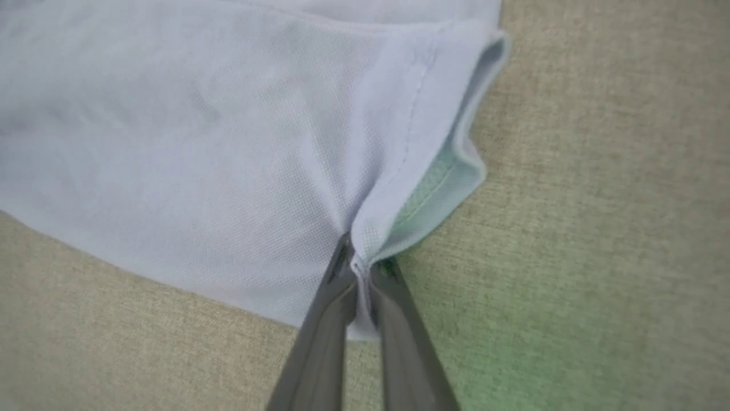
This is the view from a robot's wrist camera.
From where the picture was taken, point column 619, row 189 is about 3.3 inches away.
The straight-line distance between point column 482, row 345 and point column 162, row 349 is 5.4 inches.
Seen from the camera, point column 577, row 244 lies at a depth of 3.4 inches.
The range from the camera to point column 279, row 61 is 4.2 inches.
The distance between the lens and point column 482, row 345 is 3.6 inches.
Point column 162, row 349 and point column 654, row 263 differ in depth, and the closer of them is point column 654, row 263.
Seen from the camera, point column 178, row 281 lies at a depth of 4.7 inches.
